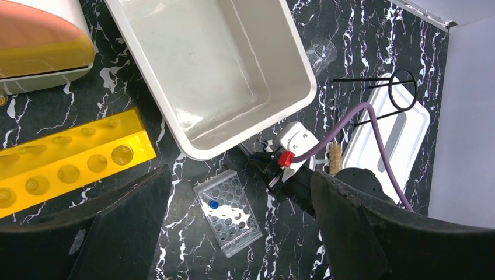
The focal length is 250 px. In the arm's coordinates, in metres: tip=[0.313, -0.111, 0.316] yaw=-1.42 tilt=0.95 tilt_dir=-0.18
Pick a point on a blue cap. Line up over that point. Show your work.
Blue cap: pixel (213, 204)
Going straight down, the gripper lands at: (167, 152)
Gap right in the image ≈ 0.077 m
Gap up in the image ≈ -0.092 m
Image right, in the arm's axes = (cos(yaw), sin(yaw)) = (cos(-1.42), sin(-1.42)) = (0.150, -0.989)
Image up, in the arm's axes = (-sin(yaw), cos(yaw)) = (0.989, 0.150)
Move = gap right × image right + gap up × image up = 0.077 × (0.150, -0.989) + (-0.092) × (0.989, 0.150) = (-0.079, -0.090) m
New position = tip + move = (0.313, -0.111) + (-0.079, -0.090) = (0.234, -0.201) m
Length of the move = √((-0.079)² + (-0.090)²) = 0.120 m
Lined up before moving (within 0.02 m)? 0.120 ≥ 0.02, so no
